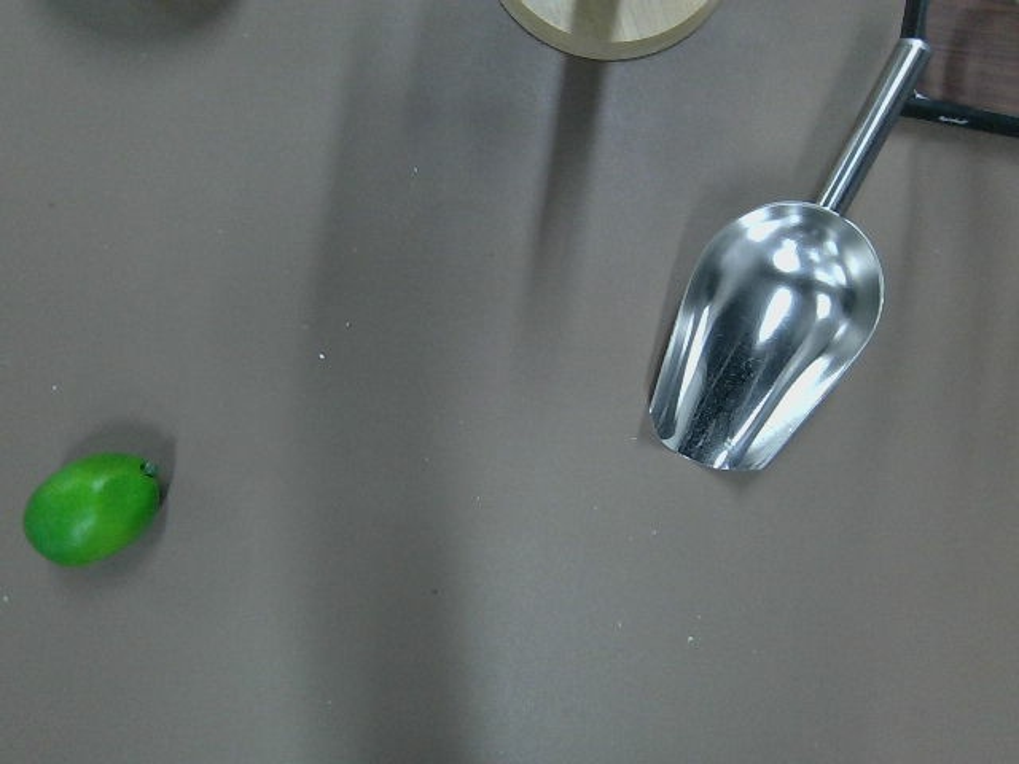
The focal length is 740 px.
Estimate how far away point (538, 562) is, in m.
0.420
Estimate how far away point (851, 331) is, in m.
0.391
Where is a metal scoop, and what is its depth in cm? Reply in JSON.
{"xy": [784, 298], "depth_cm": 39.3}
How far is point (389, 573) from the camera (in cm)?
42.0
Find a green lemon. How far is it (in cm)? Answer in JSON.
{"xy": [97, 502], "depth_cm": 37.8}
